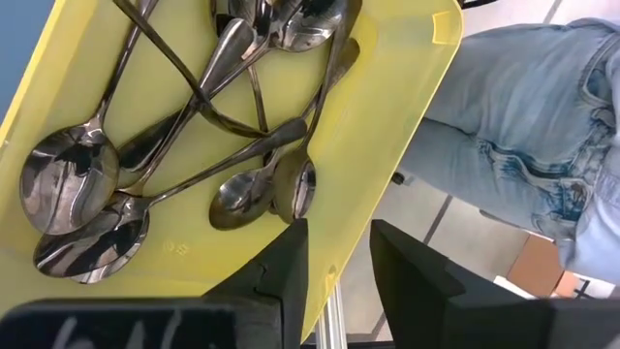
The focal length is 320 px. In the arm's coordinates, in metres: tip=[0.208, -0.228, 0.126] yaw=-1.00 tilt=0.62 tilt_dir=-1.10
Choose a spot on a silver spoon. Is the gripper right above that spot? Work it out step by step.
Silver spoon: pixel (70, 173)
Where the gripper would land: (214, 143)
Offset right in the image ≈ -0.079 m
Offset up in the image ≈ 0.005 m, ignoring height (the point only appears below the landing spot because of the viewpoint)
Image right, in the arm's axes = (cos(yaw), sin(yaw)) = (cos(-1.00), sin(-1.00)) = (0.540, -0.841)
Image up, in the arm's axes = (-sin(yaw), cos(yaw)) = (0.841, 0.540)
Move = offset right × image right + offset up × image up = -0.079 × (0.540, -0.841) + 0.005 × (0.841, 0.540) = (-0.038, 0.069) m
Target = tip + move = (0.208, -0.228) + (-0.038, 0.069) = (0.170, -0.159) m
Length of the move = √((-0.038)² + 0.069²) = 0.079 m
Lined up (within 0.02 m)? 0.079 ≥ 0.02, so no
